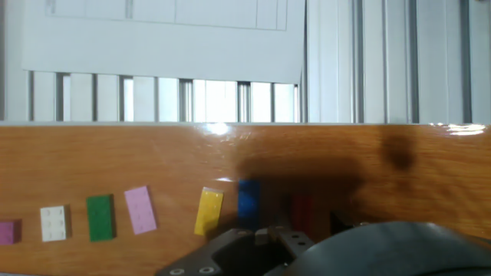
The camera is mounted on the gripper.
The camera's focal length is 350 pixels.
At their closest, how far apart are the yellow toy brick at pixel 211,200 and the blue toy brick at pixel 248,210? 1 cm.
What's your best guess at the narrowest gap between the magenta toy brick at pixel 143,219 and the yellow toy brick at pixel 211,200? 3 cm.
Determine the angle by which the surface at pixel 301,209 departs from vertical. 86 degrees.
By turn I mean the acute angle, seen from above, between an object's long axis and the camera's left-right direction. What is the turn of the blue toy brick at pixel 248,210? 90 degrees.
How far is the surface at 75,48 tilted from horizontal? 2 degrees.
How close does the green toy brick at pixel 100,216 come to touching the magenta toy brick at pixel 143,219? 1 cm.
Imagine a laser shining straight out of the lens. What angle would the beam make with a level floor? 86 degrees.
